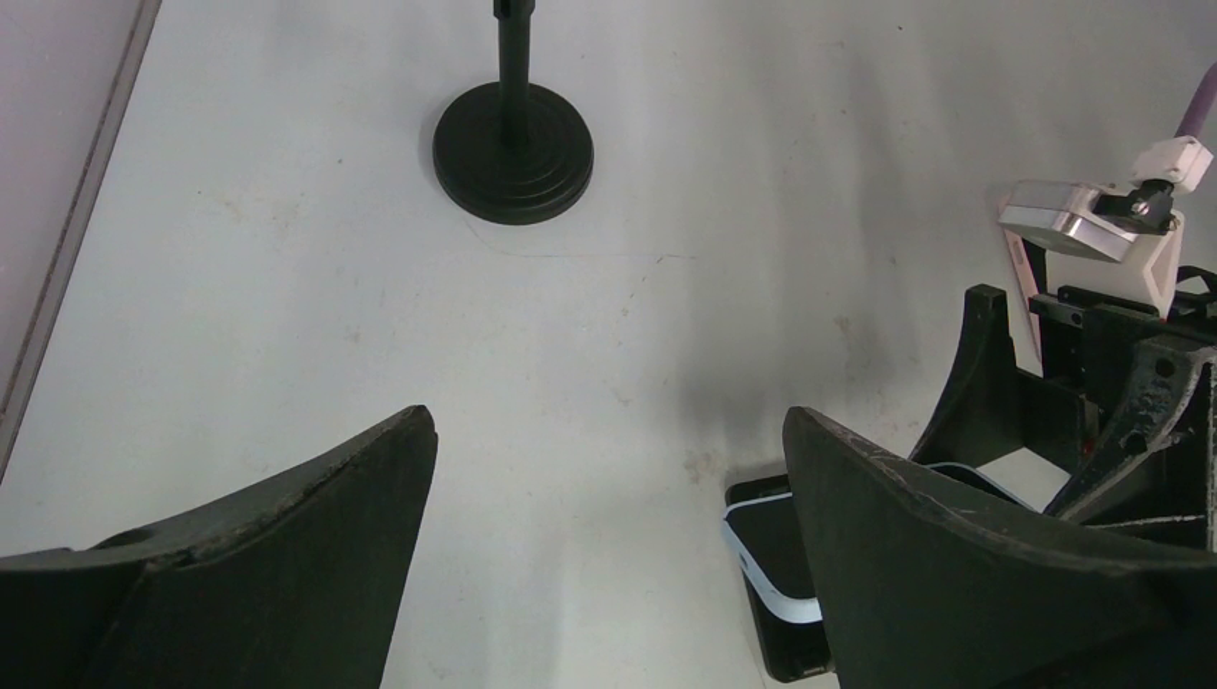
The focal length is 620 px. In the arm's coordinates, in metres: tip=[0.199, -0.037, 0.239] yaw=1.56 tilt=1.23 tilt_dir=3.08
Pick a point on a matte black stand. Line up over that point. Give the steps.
Matte black stand: pixel (513, 137)
Where the gripper would land: (558, 505)
Offset right in the picture: about -0.038 m
Offset up in the picture: about 0.240 m
Picture right, in the arm's axes = (cos(yaw), sin(yaw)) = (cos(1.56), sin(1.56)) = (0.011, 1.000)
Picture up, in the arm's axes = (-sin(yaw), cos(yaw)) = (-1.000, 0.011)
Move = offset right * picture right + offset up * picture up = -0.038 * (0.011, 1.000) + 0.240 * (-1.000, 0.011) = (-0.240, -0.035) m
Goal = tip + move = (0.199, -0.037) + (-0.240, -0.035) = (-0.041, -0.072) m
Distance to move = sqrt((-0.240)^2 + (-0.035)^2) = 0.243 m
Lined up already (within 0.02 m)? 0.243 >= 0.02, so no
